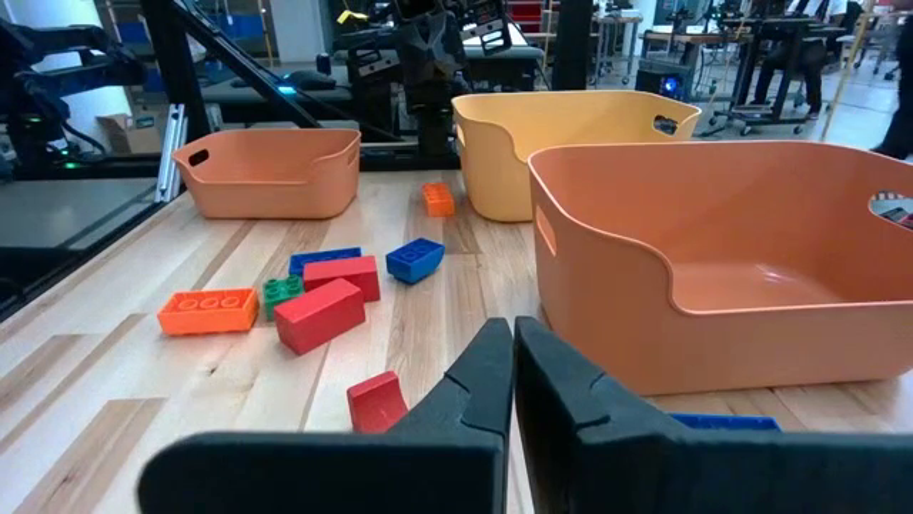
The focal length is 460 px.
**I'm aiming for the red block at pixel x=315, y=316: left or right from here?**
left

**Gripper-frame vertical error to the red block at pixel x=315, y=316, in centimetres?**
10 centimetres down

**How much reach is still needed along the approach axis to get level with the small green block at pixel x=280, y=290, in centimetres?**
25 centimetres

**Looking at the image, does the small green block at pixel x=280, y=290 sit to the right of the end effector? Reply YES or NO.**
NO

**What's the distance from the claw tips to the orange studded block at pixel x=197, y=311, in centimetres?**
32 centimetres

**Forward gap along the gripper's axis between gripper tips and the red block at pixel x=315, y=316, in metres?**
0.20 metres

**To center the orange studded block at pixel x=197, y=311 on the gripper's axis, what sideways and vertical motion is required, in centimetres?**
21 centimetres left, 10 centimetres down

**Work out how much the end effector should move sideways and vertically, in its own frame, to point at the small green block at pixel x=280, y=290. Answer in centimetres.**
16 centimetres left, 10 centimetres down

